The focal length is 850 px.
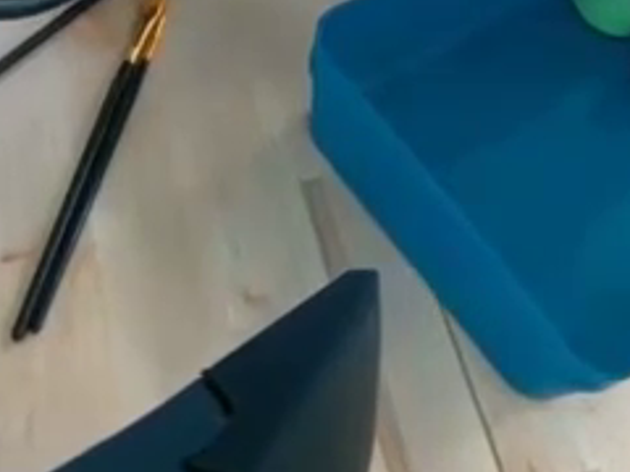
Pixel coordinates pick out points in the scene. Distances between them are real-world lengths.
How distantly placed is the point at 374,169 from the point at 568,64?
0.158m

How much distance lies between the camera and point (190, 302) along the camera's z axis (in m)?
0.352

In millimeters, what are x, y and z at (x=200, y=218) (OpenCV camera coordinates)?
(-46, -8, 368)

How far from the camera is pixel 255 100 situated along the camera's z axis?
0.396 m

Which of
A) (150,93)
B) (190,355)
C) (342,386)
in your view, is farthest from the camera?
(150,93)

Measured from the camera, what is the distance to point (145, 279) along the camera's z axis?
1.160 ft

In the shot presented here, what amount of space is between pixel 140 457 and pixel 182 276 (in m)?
0.294

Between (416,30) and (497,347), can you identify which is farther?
(416,30)

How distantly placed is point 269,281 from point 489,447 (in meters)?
0.112

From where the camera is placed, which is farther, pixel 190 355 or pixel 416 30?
pixel 416 30

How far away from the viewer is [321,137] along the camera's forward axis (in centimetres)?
38.1

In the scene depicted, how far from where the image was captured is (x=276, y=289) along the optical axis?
1.184ft

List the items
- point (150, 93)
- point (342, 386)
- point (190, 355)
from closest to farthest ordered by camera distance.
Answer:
point (342, 386) < point (190, 355) < point (150, 93)

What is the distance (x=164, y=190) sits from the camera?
0.370 meters

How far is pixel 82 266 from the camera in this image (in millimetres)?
351

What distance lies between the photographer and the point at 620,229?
0.406 m

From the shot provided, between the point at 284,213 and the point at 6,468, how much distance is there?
139 mm

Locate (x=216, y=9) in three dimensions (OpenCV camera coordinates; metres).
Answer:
(-0.046, -0.109, 0.414)

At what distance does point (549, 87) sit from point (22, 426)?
0.288 m

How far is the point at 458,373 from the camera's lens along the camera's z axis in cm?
36.0

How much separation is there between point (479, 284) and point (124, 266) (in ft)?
0.457

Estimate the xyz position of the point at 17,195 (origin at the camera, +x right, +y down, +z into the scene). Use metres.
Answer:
(-0.115, -0.017, 0.358)
